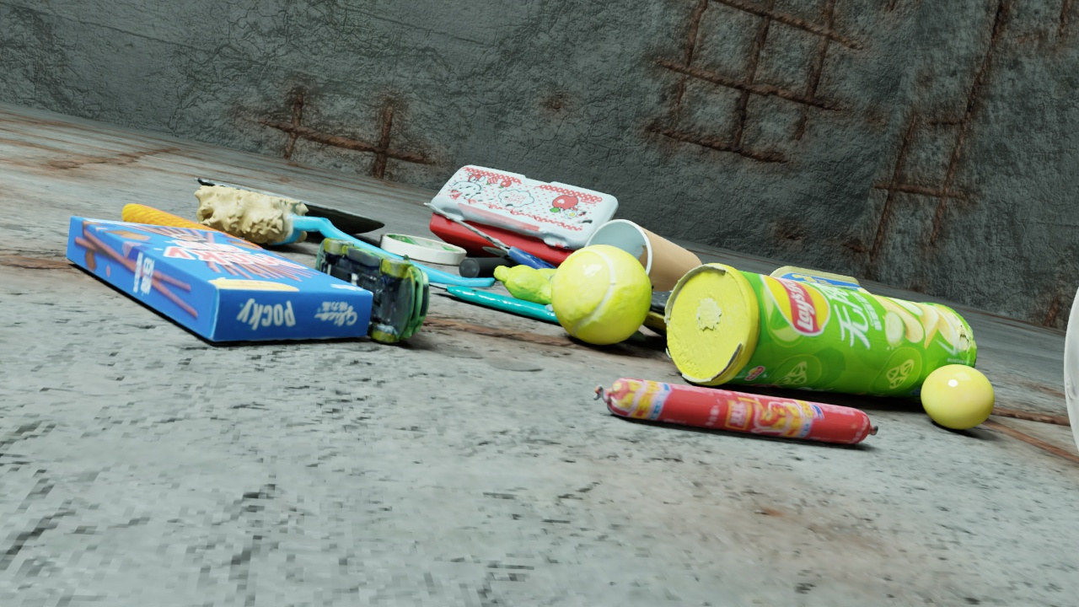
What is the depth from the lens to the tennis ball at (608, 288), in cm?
50.4
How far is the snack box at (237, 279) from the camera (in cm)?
40.0
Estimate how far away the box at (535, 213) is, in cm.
82.8
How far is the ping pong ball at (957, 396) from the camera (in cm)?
48.1
